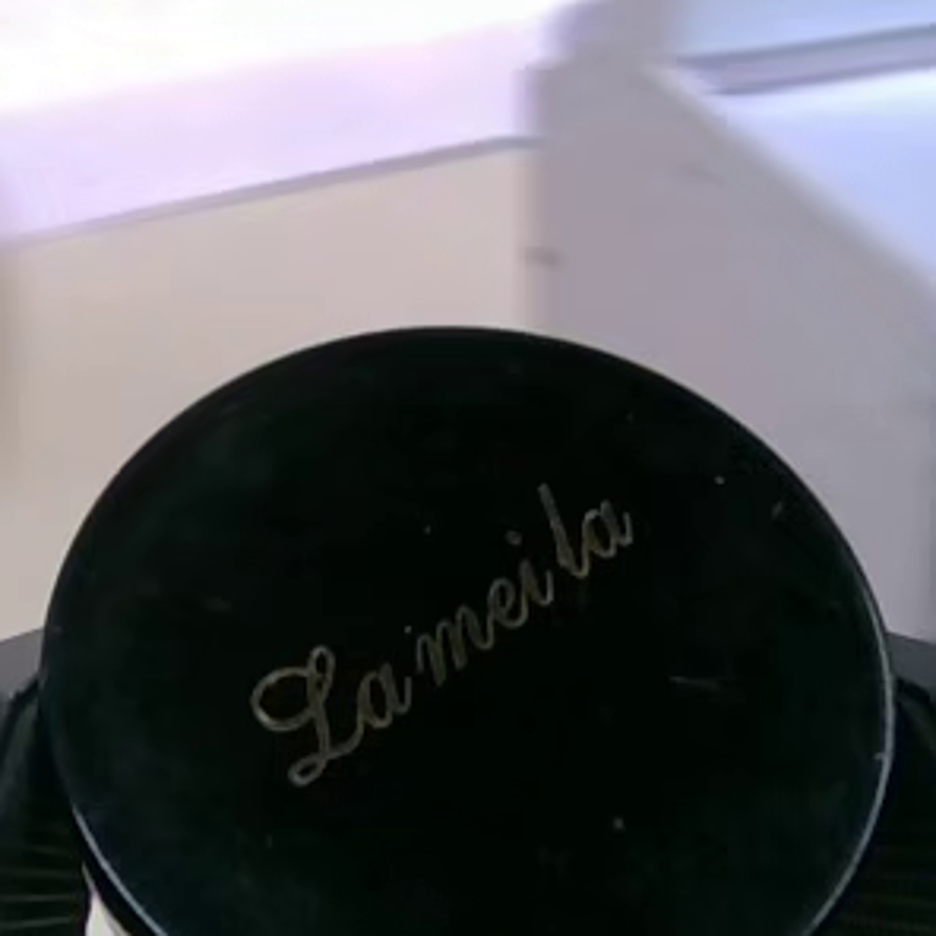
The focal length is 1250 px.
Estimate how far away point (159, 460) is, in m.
0.08
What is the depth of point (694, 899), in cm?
6.5
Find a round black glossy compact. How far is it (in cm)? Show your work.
Location: (466, 681)
Edge pixels: (86, 855), (869, 594)
Size in pixels = sqrt((869 - 86)^2 + (855 - 594)^2) = 825 px
Real size ≈ 4.7 cm
Depth = focal length * real size / size in pixels = 1250 * 4.7 / 825 = 7.1 cm
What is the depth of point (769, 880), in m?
0.07
